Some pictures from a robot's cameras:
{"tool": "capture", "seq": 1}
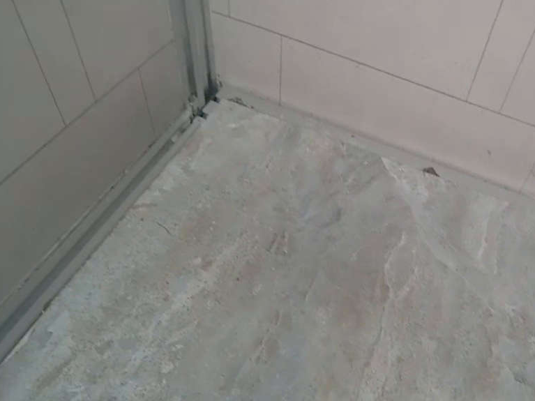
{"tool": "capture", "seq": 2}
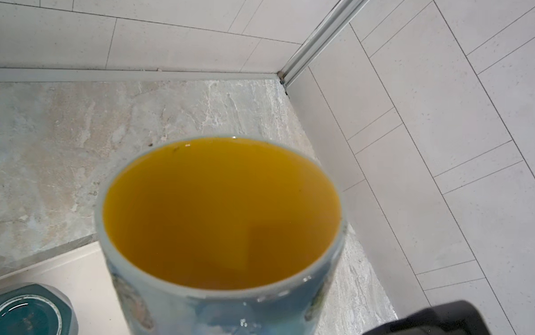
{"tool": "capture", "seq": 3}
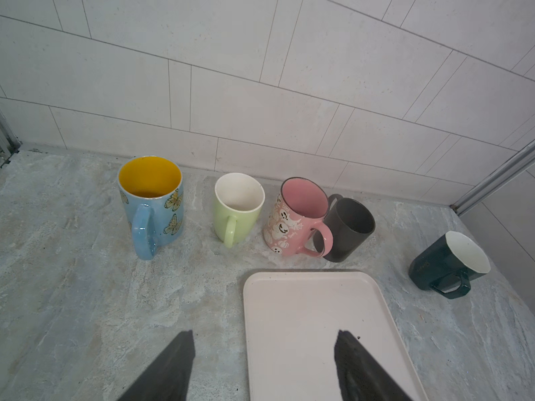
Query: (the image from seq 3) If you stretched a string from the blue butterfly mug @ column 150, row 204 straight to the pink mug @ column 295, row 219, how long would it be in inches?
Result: 8.3 inches.
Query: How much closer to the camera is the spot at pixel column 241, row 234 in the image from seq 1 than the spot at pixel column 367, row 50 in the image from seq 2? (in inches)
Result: 10.9 inches.
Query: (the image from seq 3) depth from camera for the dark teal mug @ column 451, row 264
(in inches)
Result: 15.9 inches.
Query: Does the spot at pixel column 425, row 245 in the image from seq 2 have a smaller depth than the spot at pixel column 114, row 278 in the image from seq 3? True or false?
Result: False.
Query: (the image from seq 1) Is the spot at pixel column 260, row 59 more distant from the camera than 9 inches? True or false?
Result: True.
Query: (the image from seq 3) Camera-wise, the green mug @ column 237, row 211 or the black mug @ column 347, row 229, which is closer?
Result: The green mug.
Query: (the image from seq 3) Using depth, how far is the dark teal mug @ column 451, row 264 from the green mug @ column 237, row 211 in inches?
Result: 15.6 inches.
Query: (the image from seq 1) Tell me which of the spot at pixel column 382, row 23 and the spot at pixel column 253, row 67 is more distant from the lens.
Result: The spot at pixel column 253, row 67.
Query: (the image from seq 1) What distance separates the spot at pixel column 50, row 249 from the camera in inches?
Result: 19.6 inches.
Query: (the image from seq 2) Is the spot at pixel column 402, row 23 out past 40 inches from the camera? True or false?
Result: False.
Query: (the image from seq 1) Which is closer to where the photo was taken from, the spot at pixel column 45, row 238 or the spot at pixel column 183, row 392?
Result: The spot at pixel column 183, row 392.
